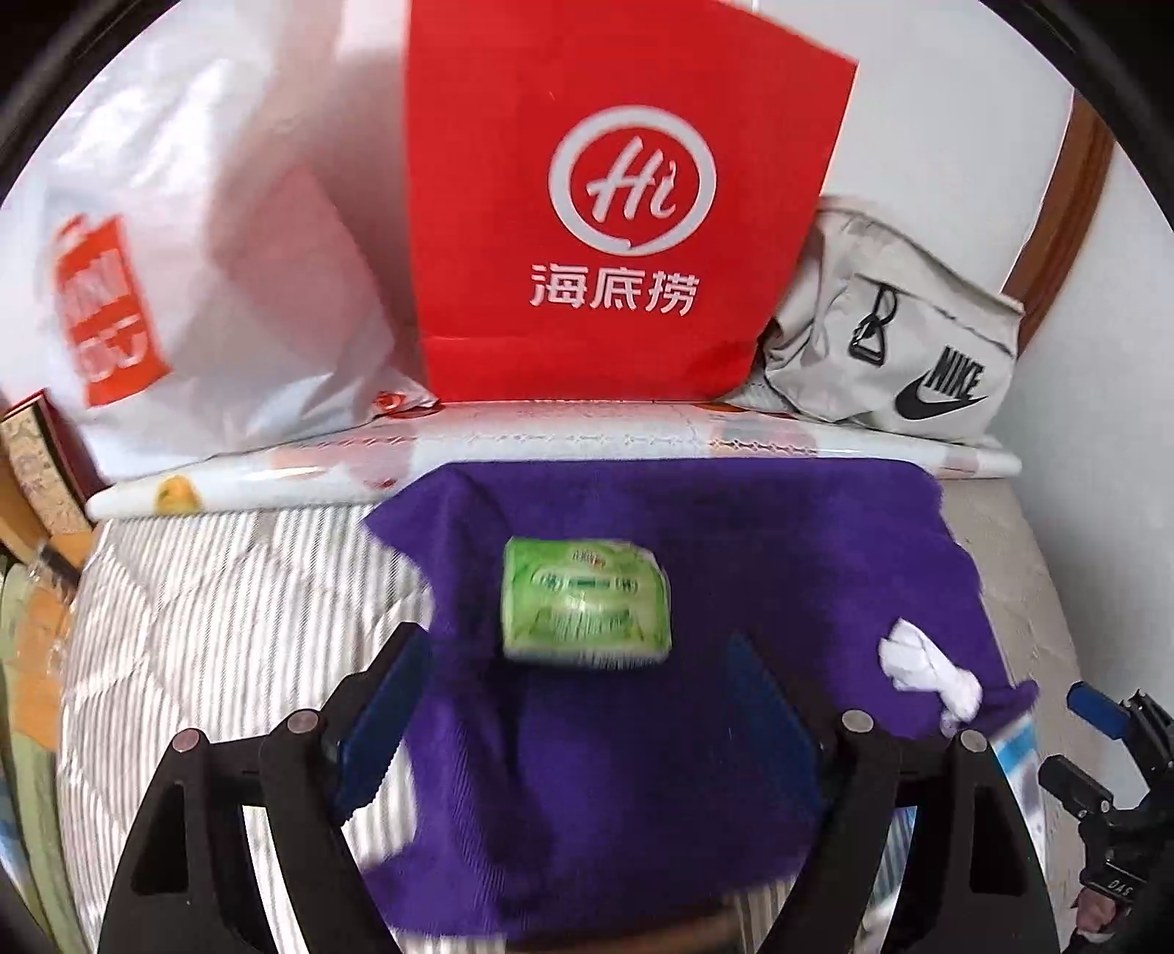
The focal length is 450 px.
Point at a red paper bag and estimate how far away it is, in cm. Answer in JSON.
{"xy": [617, 170], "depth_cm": 17.3}
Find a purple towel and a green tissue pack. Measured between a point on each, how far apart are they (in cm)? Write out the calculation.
Purple towel: pixel (580, 800), depth ≈ 16.3 cm
Green tissue pack: pixel (577, 601), depth ≈ 19.1 cm
Gap across the image ≈ 8.4 cm
Depth gap = 19.1 - 16.3 = 2.8 cm
Straight-line distance = sqrt(gap across the image^2 + depth gap^2) = sqrt(8.4^2 + 2.8^2) = 8.9 cm
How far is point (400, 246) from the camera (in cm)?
22.0
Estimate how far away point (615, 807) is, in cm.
16.2
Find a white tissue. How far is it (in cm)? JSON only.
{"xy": [915, 664], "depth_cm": 20.4}
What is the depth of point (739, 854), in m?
0.148
